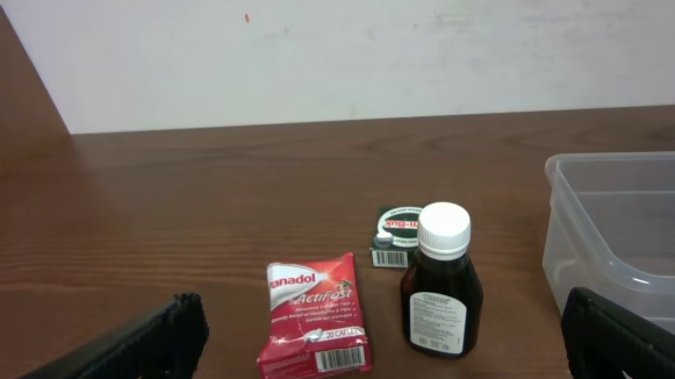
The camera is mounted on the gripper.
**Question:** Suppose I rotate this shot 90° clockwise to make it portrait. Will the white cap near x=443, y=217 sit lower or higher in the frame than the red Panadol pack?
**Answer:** lower

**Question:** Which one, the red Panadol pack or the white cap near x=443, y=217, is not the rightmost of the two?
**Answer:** the red Panadol pack

